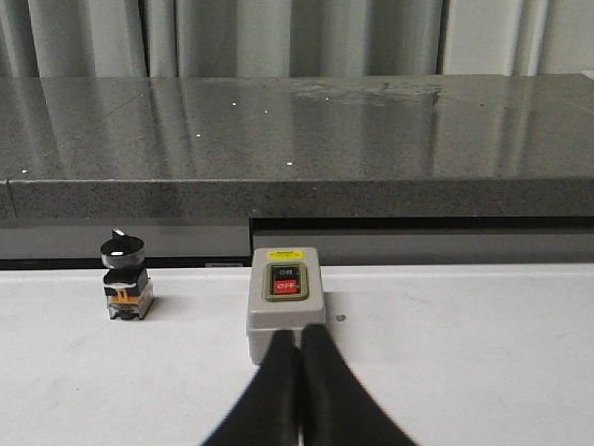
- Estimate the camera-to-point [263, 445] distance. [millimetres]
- Around 70 millimetres.
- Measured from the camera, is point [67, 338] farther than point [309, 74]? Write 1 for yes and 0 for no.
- 0
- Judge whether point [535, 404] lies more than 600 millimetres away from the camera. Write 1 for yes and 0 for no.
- 0
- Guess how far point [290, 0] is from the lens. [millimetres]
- About 1024 millimetres from the camera.
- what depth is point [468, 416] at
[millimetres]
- Around 359 millimetres.
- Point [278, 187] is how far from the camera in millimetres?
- It's 515 millimetres away.
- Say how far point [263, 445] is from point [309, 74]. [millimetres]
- approx 1116 millimetres
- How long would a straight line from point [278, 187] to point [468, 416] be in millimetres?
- Around 264 millimetres, point to point.
